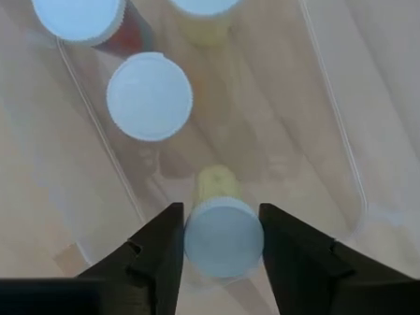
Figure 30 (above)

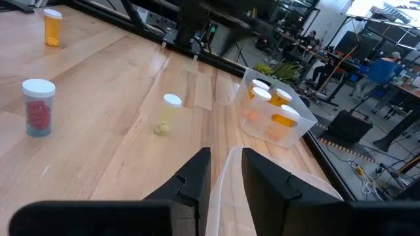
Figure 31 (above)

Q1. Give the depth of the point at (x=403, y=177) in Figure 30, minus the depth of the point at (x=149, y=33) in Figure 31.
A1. -496 mm

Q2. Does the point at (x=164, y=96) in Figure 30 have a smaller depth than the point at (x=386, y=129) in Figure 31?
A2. Yes

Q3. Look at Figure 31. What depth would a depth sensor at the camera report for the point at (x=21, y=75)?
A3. 311 mm

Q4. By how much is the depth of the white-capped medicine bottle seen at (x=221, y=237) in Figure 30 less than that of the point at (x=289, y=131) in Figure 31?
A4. 342 mm

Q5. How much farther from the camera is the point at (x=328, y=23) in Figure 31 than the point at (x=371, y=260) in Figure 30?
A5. 3911 mm

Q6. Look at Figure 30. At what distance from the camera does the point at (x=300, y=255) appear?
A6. 72 mm

